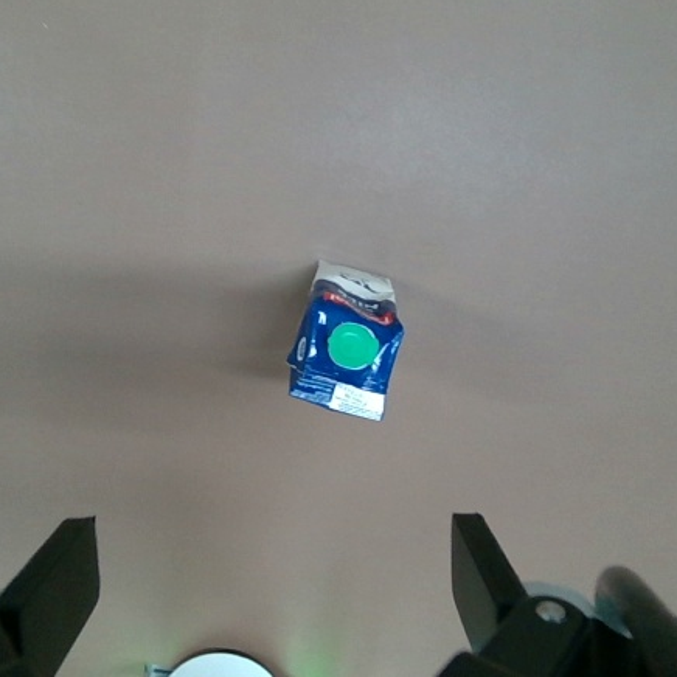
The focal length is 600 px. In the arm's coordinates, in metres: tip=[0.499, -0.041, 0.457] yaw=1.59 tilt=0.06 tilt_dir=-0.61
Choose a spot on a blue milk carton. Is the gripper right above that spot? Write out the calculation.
Blue milk carton: at (350, 336)
Where the gripper would land: (308, 329)
Offset right in the image ≈ 0.029 m
Offset up in the image ≈ -0.004 m
Image right, in the arm's axes = (cos(yaw), sin(yaw)) = (cos(1.59), sin(1.59)) = (-0.019, 1.000)
Image up, in the arm's axes = (-sin(yaw), cos(yaw)) = (-1.000, -0.019)
Move = offset right · image right + offset up · image up = 0.029 · (-0.019, 1.000) + (-0.004) · (-1.000, -0.019) = (0.003, 0.029) m
New position = tip + move = (0.499, -0.041) + (0.003, 0.029) = (0.502, -0.012) m
Distance to move = √(0.003² + 0.029²) = 0.029 m
Lined up (within 0.02 m)? 0.029 ≥ 0.02, so no
